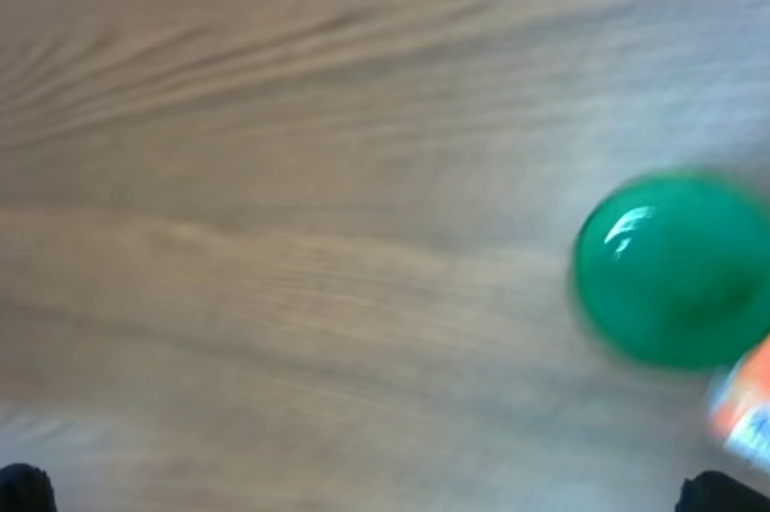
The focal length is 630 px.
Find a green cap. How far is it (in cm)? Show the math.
Position in the image: (683, 265)
Opposite edges: (683, 174), (683, 366)
Span in the image = 366 - 174 = 192 px
Real span: about 6.2 cm
Distance from the camera = focal length * real span / span in the image = 630 * 6.2 / 192 = 20.3 cm
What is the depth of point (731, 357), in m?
0.198
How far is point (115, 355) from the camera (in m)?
0.442
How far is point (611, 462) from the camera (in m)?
0.299
